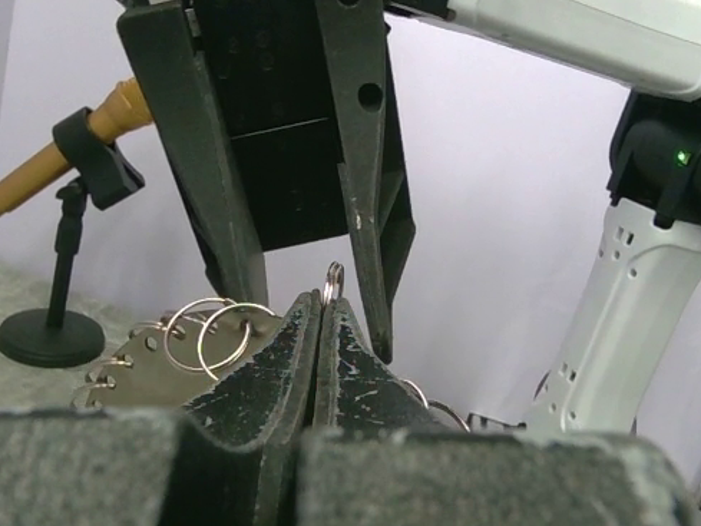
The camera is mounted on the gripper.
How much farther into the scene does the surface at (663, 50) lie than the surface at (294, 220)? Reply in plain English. 9.7 cm farther.
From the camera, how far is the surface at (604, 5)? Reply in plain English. Around 32.0 cm.
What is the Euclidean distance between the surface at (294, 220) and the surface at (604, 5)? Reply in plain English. My estimate is 21.2 cm.
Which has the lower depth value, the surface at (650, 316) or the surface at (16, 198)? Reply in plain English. the surface at (650, 316)
